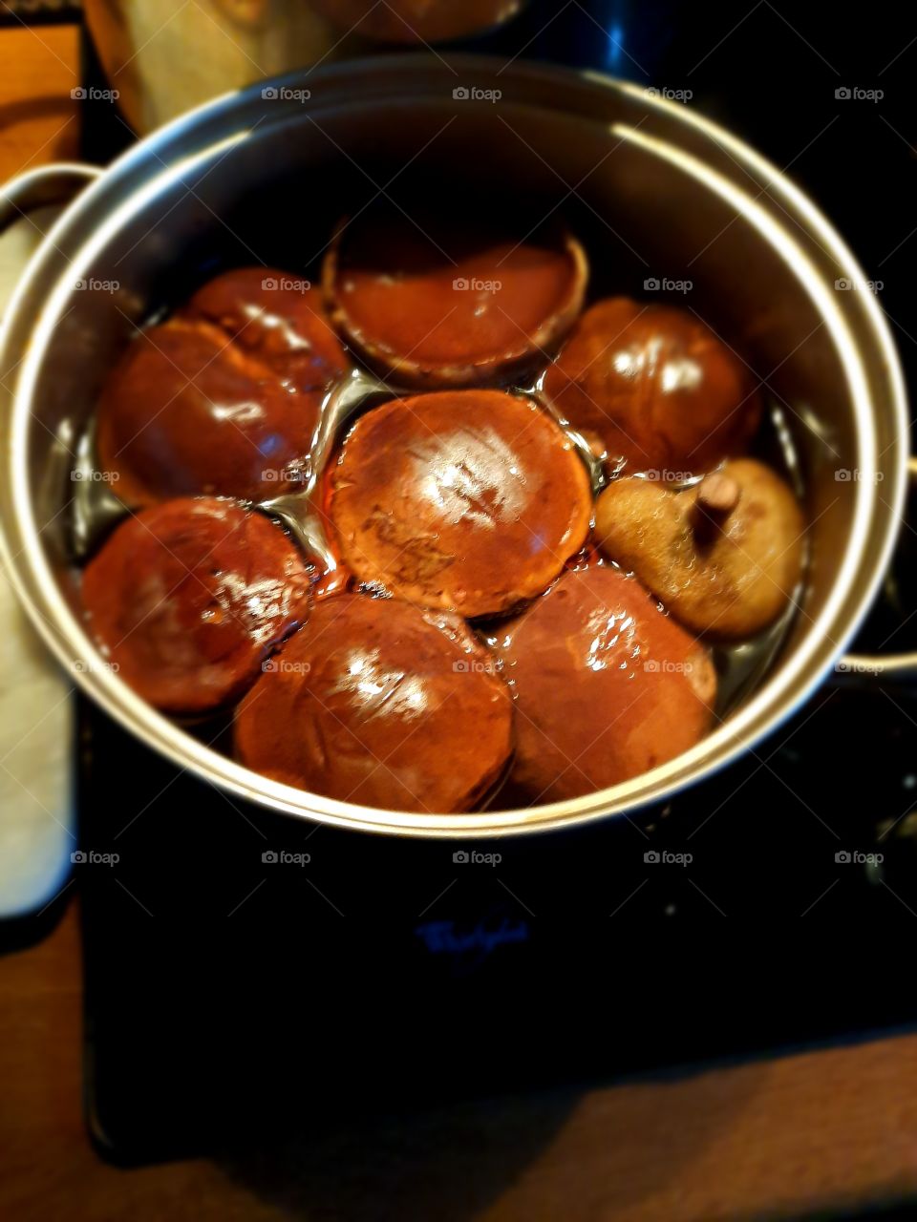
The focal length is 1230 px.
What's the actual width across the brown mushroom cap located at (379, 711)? 3 inches.
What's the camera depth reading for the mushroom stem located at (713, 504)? 13 inches.
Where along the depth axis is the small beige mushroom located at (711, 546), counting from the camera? 14 inches.
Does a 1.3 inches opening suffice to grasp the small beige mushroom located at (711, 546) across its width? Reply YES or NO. NO.
